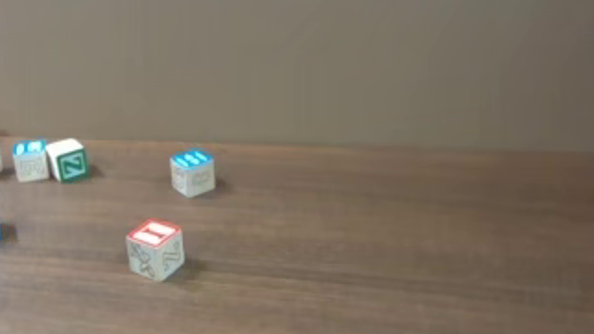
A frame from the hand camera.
Is the distance from the camera to the surface at 95,237 greater than the distance to the surface at 321,305? (yes/no)
yes

Is the distance from the camera to the surface at 303,261 greater than the distance to the surface at 487,85? (yes/no)
no

Is the distance from the camera to the surface at 556,227 greater than the distance to the surface at 301,290? (yes/no)
yes

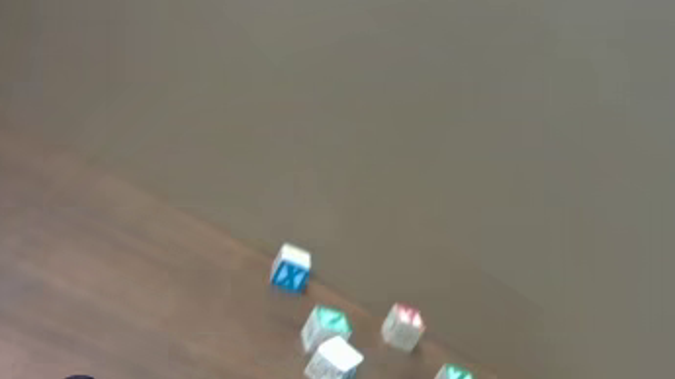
Is the distance from the camera to the surface at 75,342 greater than the distance to the surface at 222,327? (yes/no)
no

Is the distance from the camera to the surface at 576,8 greater than the distance to the surface at 69,139? (yes/no)
no

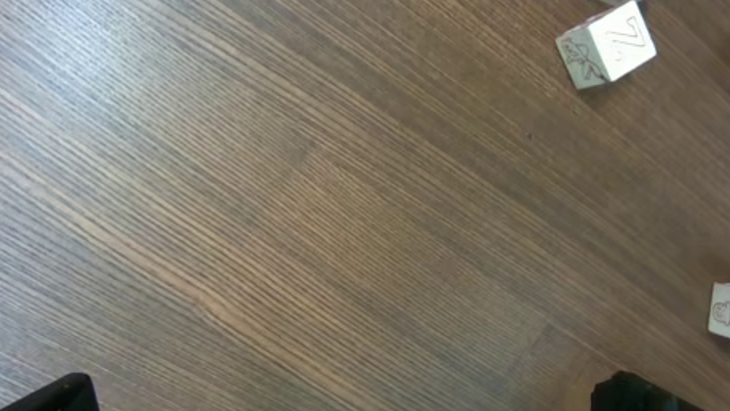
Is the distance from the camera to the surface at 716,384 greater than the distance to the surface at 219,360? (yes/no)
yes

Is the distance from the camera to the surface at 320,301 greater than the distance to the surface at 708,26? (yes/no)
no

